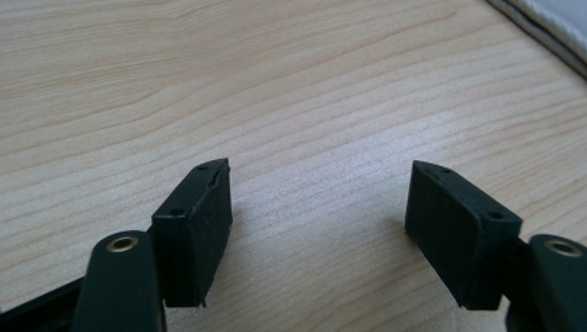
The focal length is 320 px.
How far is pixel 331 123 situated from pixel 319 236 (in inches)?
1.88

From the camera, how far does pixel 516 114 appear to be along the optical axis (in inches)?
5.27

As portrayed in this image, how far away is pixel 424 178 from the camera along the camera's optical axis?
0.083m

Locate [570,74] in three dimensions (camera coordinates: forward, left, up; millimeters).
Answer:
(147, -127, 42)

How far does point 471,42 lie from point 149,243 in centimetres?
16.9

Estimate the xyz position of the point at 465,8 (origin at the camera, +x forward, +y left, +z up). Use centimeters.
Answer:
(17.1, -9.3, 8.6)

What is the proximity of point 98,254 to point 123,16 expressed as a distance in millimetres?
147

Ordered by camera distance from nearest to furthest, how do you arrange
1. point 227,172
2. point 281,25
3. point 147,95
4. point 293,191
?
point 227,172 < point 293,191 < point 147,95 < point 281,25

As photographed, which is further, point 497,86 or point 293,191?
point 497,86

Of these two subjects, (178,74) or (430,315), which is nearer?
(430,315)

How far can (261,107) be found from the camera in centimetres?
13.2

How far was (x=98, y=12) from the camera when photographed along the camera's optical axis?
0.162 metres

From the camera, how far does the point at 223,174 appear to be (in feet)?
0.281

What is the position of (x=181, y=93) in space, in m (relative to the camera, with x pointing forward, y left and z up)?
(0.135, 0.048, 0.031)

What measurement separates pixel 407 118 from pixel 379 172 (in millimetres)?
30

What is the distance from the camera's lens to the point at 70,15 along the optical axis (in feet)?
0.528

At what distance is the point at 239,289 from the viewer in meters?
0.096

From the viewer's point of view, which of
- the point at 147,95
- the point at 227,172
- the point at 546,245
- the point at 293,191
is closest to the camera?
the point at 546,245

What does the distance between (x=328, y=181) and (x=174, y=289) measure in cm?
6.5

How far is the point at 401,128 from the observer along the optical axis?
0.128 meters

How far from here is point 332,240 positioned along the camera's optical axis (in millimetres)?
104

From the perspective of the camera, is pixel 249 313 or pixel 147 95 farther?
pixel 147 95

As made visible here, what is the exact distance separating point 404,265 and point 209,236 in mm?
63
